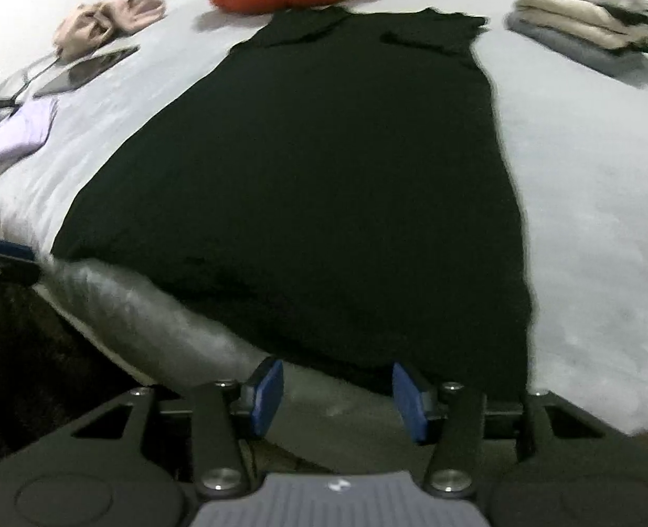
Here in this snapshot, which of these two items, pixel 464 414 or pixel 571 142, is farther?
pixel 571 142

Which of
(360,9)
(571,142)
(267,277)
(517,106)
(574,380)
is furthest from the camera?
(360,9)

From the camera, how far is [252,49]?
1.587ft

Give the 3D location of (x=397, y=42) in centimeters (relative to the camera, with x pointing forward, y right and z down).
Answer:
(43.2, 9.1, -28.1)

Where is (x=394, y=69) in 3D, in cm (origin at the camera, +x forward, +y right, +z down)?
(37.5, 7.3, -20.7)

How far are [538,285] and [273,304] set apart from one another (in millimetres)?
143

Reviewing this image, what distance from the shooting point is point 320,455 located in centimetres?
19.0

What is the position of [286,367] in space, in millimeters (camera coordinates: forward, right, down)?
(188, -19, 51)

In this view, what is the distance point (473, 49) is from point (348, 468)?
47.2 cm

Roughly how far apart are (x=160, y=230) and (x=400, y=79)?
0.884 ft

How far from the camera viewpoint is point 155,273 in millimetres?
230

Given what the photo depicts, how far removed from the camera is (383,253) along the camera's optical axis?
21.1 centimetres

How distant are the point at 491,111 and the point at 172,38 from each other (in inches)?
25.17

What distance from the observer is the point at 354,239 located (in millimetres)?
221

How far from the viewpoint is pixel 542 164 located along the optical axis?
25.2 centimetres

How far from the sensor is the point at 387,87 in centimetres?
34.6

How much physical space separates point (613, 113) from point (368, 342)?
354 millimetres

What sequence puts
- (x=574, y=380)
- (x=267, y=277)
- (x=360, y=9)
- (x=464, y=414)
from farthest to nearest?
(x=360, y=9), (x=267, y=277), (x=574, y=380), (x=464, y=414)

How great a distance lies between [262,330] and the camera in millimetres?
198

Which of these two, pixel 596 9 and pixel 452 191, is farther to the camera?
pixel 596 9

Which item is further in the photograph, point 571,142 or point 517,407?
point 571,142

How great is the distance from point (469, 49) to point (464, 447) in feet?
1.544

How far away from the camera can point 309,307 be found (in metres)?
0.196
